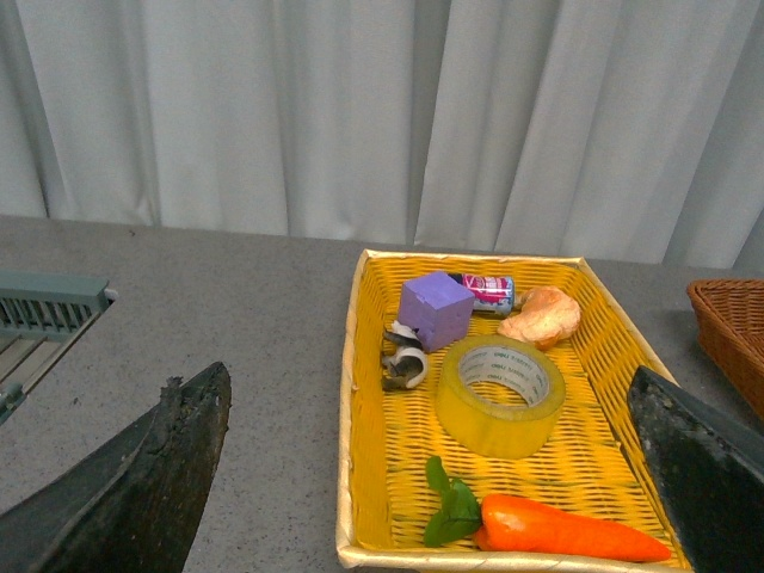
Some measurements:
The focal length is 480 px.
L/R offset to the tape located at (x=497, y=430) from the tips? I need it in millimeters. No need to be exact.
86 mm right
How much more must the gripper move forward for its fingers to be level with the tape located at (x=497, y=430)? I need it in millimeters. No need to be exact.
207 mm
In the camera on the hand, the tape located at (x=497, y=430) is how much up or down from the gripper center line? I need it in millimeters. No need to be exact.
229 mm down
